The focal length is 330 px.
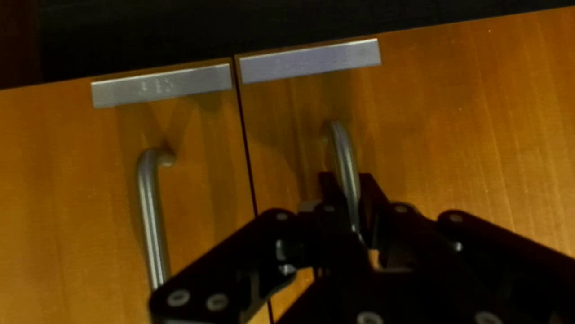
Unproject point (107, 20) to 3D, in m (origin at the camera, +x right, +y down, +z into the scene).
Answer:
(-0.262, -0.206, 0.479)

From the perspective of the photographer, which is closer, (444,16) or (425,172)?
(425,172)

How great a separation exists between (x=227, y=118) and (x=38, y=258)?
12.3 cm

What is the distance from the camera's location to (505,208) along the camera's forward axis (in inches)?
6.90

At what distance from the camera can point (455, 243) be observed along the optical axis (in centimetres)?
11.5

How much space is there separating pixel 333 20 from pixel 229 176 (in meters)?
0.392

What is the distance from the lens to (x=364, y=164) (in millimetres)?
176

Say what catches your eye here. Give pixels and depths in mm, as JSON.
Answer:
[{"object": "smooth orange-brown wooden cabinet door", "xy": [458, 144], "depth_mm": 177}]

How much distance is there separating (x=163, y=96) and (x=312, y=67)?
8.2cm

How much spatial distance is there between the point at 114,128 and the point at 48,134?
3.5 cm

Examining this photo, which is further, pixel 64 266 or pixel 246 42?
pixel 246 42

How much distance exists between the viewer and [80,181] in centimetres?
17.6

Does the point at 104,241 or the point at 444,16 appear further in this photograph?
the point at 444,16

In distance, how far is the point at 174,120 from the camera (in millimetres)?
178

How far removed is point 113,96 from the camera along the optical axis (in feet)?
0.582

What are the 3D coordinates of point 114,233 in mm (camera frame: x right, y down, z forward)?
(-92, 38, 175)

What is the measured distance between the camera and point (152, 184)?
0.481 feet

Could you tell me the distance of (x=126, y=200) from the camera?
17.6 centimetres
